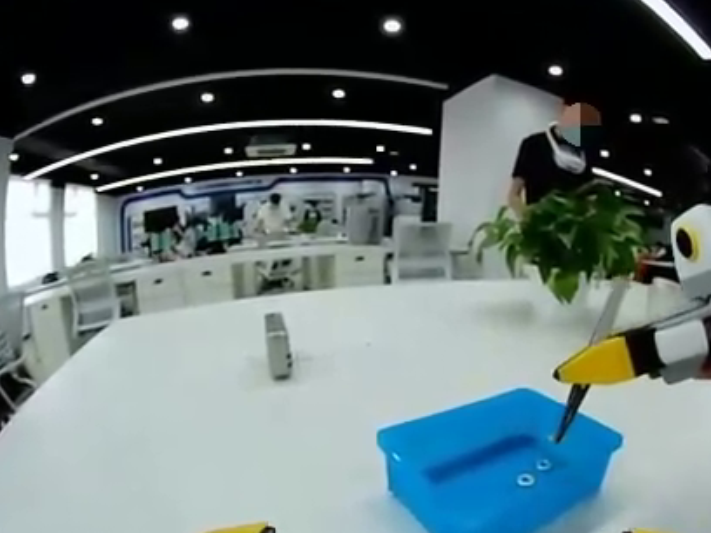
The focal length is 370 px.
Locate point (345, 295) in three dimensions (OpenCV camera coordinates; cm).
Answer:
(-2.7, 8.2, 106.1)

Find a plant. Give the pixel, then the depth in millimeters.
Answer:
(563, 241), 620 millimeters

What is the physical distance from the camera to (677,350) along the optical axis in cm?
14.3

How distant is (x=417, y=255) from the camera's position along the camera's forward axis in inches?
115.99

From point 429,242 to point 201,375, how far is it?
259.4 cm

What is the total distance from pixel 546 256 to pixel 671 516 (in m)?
0.59

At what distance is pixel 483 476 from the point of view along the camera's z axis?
252 millimetres

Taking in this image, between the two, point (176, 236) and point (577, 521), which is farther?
point (176, 236)

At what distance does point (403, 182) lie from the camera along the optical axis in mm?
5254

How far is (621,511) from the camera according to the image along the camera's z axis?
178mm

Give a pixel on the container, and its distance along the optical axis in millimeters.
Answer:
(467, 502), 224 millimeters

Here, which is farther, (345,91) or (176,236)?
(176,236)

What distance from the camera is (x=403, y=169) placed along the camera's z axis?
5228mm

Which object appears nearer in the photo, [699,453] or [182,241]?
[699,453]

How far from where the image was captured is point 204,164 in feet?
16.71

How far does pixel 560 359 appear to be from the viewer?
0.51 m

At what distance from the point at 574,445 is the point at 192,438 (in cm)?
38.8

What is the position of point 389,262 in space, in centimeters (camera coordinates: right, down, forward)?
(27.2, -3.4, 297.4)

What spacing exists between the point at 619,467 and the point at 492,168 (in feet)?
9.62
